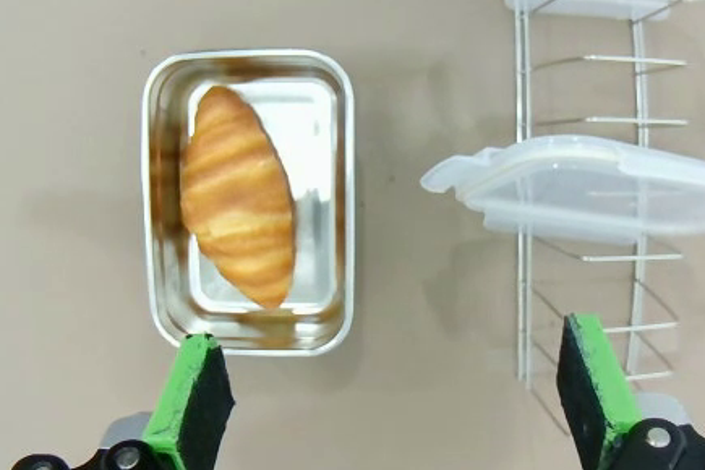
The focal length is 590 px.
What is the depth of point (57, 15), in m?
0.373
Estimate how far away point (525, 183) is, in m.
0.293
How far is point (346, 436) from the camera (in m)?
0.423
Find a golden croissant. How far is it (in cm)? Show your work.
Location: (237, 195)
Edge pixels: (233, 90), (241, 291)
Apparent span = √((241 - 233)² + (291 - 90)²) = 201 px
True span ≈ 12.9 cm
Distance = focal length · true span / apparent span = 590 · 12.9 / 201 = 37.9 cm
